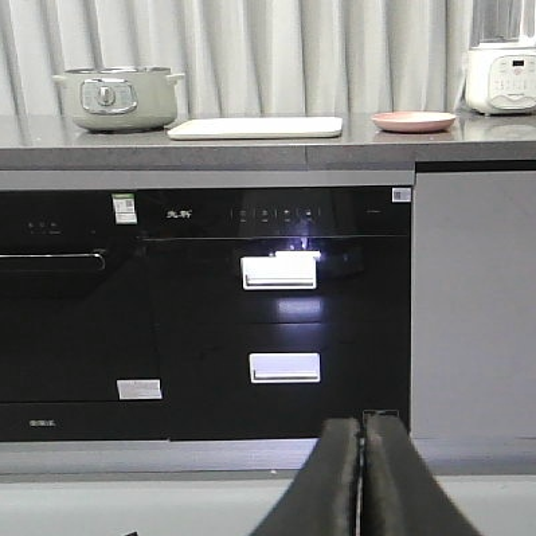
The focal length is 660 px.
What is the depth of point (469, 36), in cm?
185.4
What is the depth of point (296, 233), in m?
1.434
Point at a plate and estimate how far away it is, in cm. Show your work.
Pixel: (395, 121)
Edges: (374, 122), (453, 122)
Size in pixels = 453 − 374 = 79 px
Real size ≈ 17.5 cm
Distance = focal length × real size / size in pixels = 660 × 17.5 / 79 = 146.2 cm
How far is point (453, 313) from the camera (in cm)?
149.8
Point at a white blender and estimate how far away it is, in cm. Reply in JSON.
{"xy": [508, 54], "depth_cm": 168.7}
